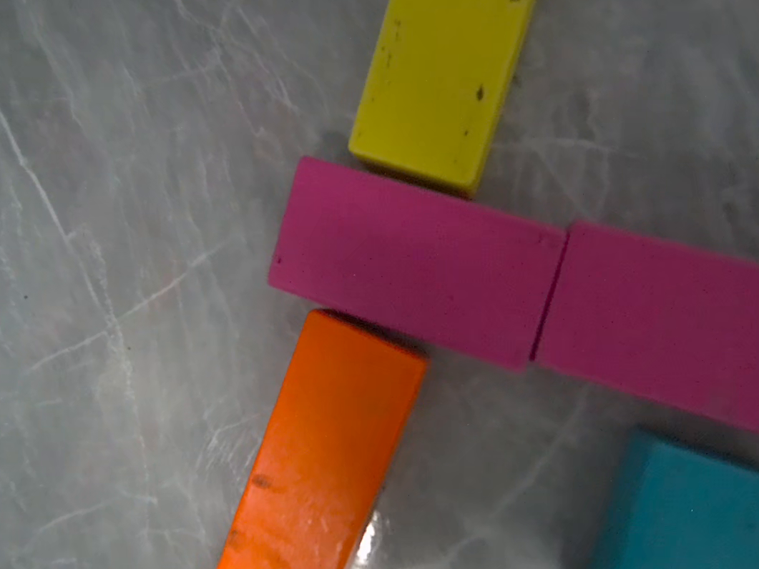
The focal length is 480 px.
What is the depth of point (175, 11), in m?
0.128
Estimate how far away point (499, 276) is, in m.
0.098
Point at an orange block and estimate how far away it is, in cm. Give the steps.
Position in the image: (311, 504)
Opposite edges: (243, 493), (360, 539)
Size in pixels = sqrt((360 - 243)^2 + (539 - 493)^2) = 126 px
Real size ≈ 2.9 cm
Depth = focal length * real size / size in pixels = 480 * 2.9 / 126 = 11.0 cm
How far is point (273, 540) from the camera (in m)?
0.112
